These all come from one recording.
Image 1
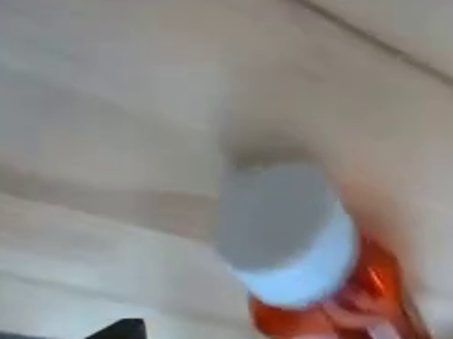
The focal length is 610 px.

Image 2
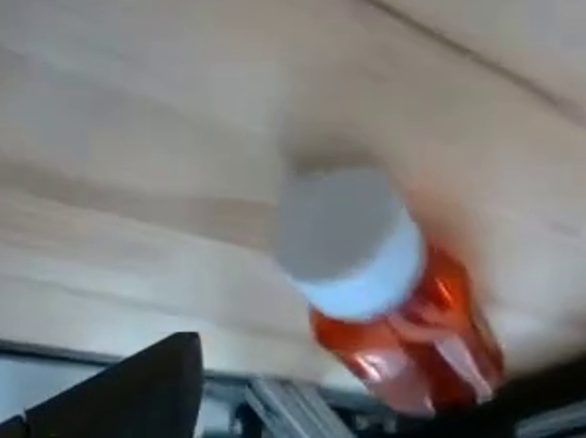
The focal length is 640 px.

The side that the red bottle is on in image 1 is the right.
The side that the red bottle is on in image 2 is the right.
